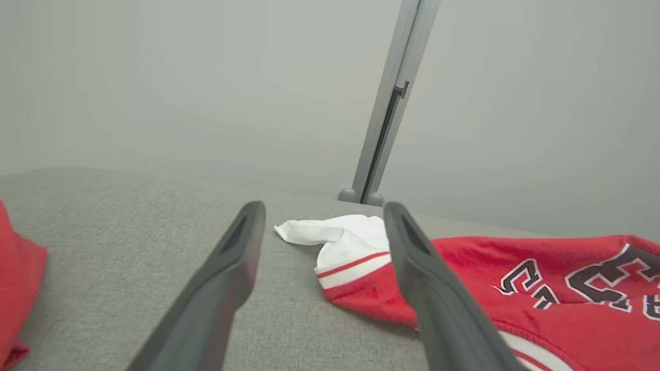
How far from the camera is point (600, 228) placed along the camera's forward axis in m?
0.816

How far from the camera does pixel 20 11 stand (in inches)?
22.55

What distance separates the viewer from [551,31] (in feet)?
1.980

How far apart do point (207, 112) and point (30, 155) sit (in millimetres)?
437

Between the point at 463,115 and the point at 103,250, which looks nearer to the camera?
the point at 103,250

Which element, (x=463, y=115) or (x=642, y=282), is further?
(x=463, y=115)

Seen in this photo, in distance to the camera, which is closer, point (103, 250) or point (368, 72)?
point (103, 250)

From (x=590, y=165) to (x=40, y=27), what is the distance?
1.217m

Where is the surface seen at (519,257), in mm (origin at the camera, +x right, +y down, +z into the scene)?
(184, 71, 302)

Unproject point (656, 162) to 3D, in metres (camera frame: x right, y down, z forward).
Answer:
(0.792, -0.056, 0.727)

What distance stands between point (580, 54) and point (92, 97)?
1006mm

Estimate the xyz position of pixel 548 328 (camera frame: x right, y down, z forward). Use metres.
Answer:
(0.152, 0.099, 0.212)

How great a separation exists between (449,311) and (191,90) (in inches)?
27.39

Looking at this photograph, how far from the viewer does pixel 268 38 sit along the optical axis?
0.607 metres

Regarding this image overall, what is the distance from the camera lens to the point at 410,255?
0.272 ft

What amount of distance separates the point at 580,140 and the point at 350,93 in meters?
0.540

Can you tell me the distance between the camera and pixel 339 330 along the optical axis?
0.238 meters

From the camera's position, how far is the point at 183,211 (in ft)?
1.140

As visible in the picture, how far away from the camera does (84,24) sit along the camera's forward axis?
58.8 cm

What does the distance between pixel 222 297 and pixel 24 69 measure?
85.2 centimetres

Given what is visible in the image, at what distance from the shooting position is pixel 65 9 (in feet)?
1.886

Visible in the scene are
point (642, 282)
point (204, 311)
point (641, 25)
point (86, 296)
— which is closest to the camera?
point (204, 311)

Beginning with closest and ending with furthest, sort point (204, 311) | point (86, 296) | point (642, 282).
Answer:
point (204, 311)
point (86, 296)
point (642, 282)
